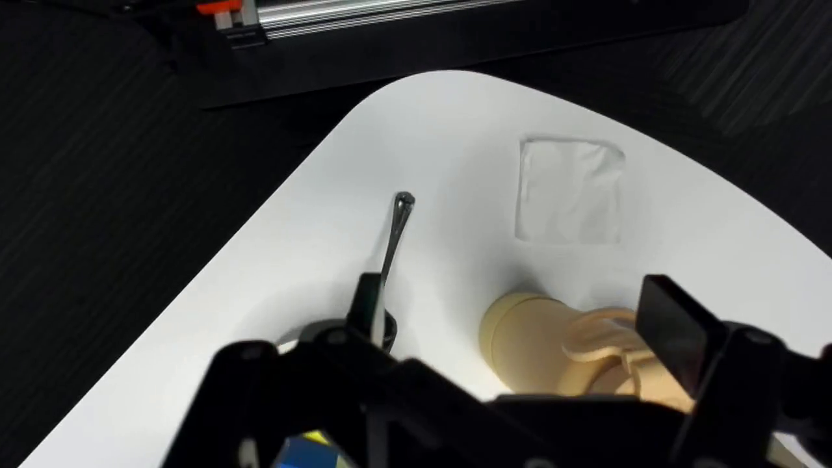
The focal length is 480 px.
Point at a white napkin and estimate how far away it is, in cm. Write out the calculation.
Pixel: (570, 191)
Edge pixels: (566, 245), (573, 138)
Apparent span = sqrt((573 - 566)^2 + (245 - 138)^2) = 107 px
Physical span ≈ 11.3 cm
Depth = focal length * physical span / apparent span = 480 * 11.3 / 107 = 50.7 cm
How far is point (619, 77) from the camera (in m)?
1.313
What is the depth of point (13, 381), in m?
1.164
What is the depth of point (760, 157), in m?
1.360
